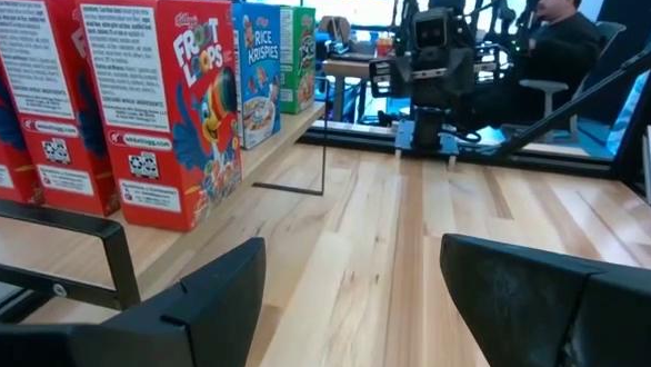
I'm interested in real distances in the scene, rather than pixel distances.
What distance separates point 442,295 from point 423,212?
177 mm

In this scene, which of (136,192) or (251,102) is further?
(251,102)

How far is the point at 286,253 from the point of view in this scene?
0.433 m

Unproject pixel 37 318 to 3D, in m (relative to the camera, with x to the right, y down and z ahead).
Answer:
(-0.268, 0.125, 0.323)

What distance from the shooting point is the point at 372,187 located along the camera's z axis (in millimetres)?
611

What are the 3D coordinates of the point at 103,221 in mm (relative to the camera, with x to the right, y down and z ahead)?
(-92, 16, 147)

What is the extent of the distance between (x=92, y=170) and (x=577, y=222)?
23.85 inches

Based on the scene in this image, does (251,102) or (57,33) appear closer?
(57,33)

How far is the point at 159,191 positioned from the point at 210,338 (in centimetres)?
14.0

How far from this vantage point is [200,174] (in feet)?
0.658

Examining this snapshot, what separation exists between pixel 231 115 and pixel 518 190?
0.559 metres

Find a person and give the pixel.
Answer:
(564, 31)

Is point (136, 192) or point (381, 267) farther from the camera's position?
point (381, 267)

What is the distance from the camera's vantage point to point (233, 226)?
482 mm

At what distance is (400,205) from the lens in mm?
557

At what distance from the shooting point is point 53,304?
0.340 metres

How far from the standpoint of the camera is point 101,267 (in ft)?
0.562

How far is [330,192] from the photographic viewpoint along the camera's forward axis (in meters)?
0.586
